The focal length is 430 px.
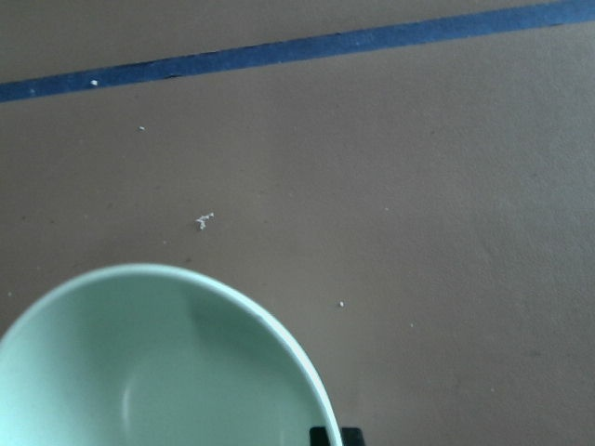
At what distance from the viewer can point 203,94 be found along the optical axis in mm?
203

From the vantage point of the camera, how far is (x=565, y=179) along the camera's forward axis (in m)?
0.175

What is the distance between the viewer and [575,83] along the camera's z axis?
0.578ft

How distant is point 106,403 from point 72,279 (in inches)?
2.44

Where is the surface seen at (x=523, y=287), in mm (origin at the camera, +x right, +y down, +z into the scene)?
(92, 27, 176)

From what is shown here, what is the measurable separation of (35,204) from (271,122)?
12.7 cm

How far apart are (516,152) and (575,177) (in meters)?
0.025

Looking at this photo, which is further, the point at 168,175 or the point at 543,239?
the point at 168,175

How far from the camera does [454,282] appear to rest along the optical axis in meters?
0.180

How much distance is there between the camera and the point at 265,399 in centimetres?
18.6

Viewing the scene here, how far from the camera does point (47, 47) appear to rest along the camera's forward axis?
219mm

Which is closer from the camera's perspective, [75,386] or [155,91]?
[75,386]

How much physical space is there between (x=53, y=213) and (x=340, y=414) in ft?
0.549

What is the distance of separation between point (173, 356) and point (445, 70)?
17.2 cm

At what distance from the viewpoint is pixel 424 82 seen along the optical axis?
187mm

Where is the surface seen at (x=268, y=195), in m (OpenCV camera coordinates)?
(-0.014, -0.012, 0.196)

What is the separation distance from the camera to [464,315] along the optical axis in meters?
0.179

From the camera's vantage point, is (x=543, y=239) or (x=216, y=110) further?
(x=216, y=110)

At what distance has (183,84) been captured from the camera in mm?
205

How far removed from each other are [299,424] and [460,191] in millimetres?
120

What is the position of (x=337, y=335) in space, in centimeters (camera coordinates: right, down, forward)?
(1.7, 5.0, 18.7)
